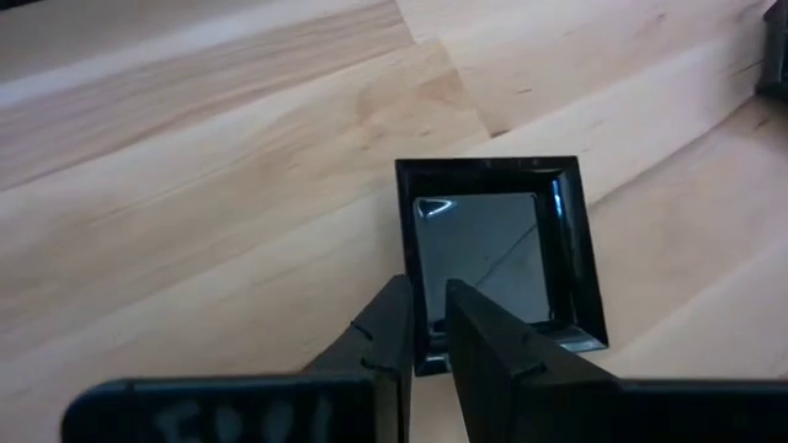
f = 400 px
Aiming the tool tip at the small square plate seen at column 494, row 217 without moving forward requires 2.2 cm right and 1.3 cm up.
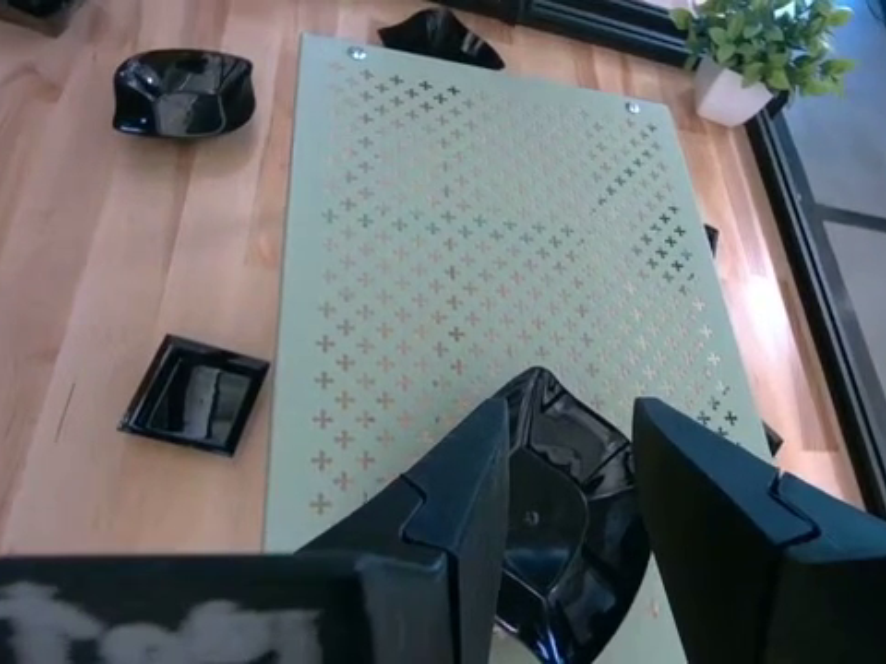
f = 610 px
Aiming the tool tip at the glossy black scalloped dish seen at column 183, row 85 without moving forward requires 25.4 cm left and 6.9 cm up.
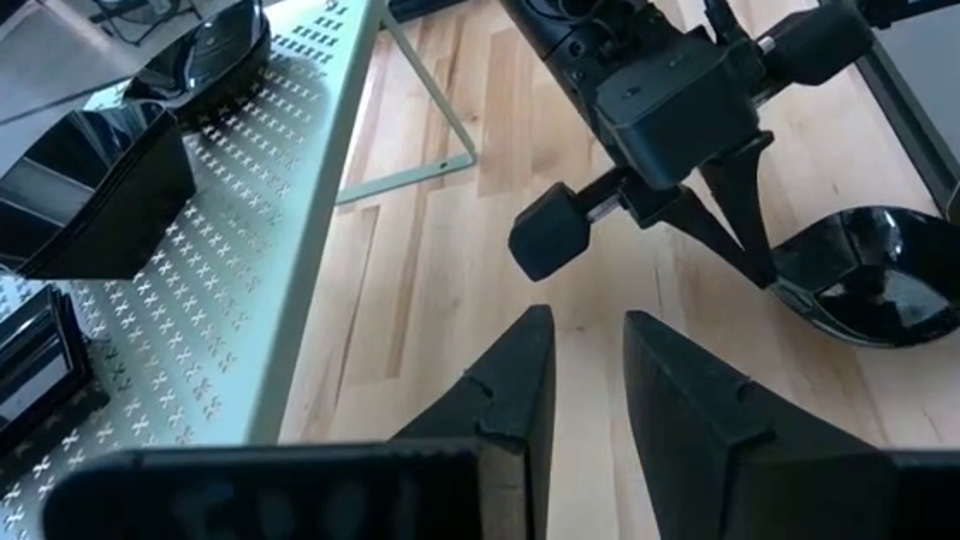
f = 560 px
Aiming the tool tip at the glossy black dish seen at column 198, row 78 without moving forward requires 18.6 cm left and 3.5 cm up.
